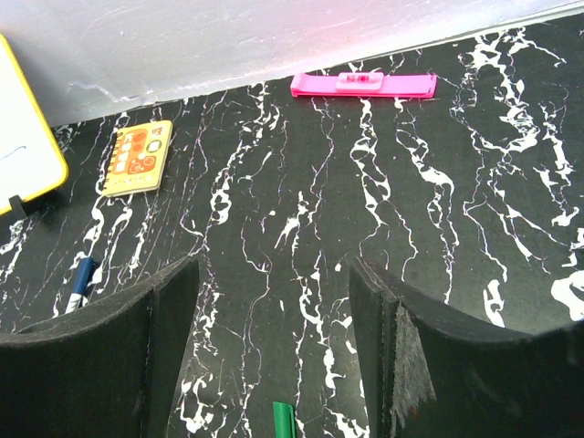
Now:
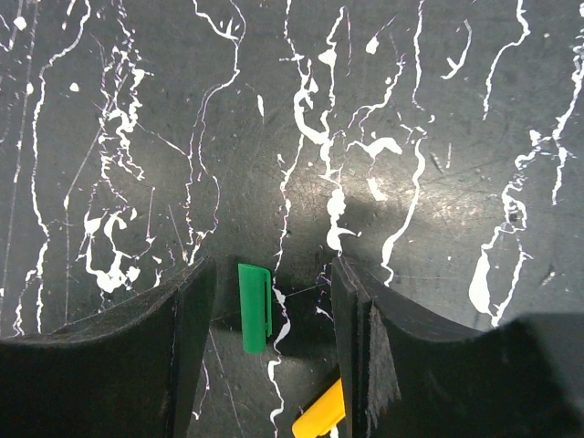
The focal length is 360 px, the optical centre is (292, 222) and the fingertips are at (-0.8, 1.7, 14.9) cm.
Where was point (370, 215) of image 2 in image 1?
[349, 363]
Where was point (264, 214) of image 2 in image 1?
[287, 369]
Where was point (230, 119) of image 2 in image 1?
[265, 315]
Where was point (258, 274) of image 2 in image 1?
[285, 408]
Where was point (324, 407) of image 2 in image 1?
out of view
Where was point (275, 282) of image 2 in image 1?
[296, 414]
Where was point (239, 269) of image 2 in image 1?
[273, 405]
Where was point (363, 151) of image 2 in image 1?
[340, 324]
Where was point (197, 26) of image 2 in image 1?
[247, 267]
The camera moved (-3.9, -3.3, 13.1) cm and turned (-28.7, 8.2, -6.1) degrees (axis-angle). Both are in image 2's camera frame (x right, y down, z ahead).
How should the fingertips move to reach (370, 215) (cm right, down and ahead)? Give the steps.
Same point in image 1: (349, 363)
Lens distortion: small
Without the rotation = (349, 363) rotated by (28.7, -8.2, 6.1) degrees = (289, 178)
Disparity in x = 289 - 370 = -81 px
Pixels from centre = 289 - 292 = -3 px
Depth = (focal length * move right - pixels from centre * move ahead) / disparity = (360 * (-3.9) - (-3) * 13.1) / (-81) = (-1404 - (-39.3)) / (-81) = -1364.7 / (-81) = 16.8 cm
Right of the camera = (x - centre x) * depth / focal length = (370 - 292) * 16.8 / 360 = 3.6 cm
Down from the camera = (y - centre y) * depth / focal length = (215 - 222) * 16.8 / 360 = -0.3 cm
Offset = (right, down, depth) - fingertips = (3.6, -0.3, 16.8) - (-0.8, 1.7, 14.9) = (4.4, -2.0, 1.9) cm
Between the fingers? no
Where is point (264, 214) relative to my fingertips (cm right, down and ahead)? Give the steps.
Same point in image 1: (287, 369)
Lens distortion: small
Without the rotation = (287, 369) rotated by (28.7, -8.2, 6.1) degrees = (231, 178)
Disparity in y = 178 - 214 = -36 px
Pixels from centre = 178 - 222 = -44 px
Depth = (focal length * move down - pixels from centre * move ahead) / disparity = (360 * (-3.3) - (-44) * 13.1) / (-36) = (-1188 - (-576.4)) / (-36) = -611.6 / (-36) = 17.0 cm
Right of the camera = (x - centre x) * depth / focal length = (264 - 292) * 17.0 / 360 = -1.3 cm
Down from the camera = (y - centre y) * depth / focal length = (214 - 222) * 17.0 / 360 = -0.4 cm
Offset = (right, down, depth) - fingertips = (-1.3, -0.4, 17.0) - (-0.8, 1.7, 14.9) = (-0.5, -2.1, 2.1) cm
Between the fingers? no
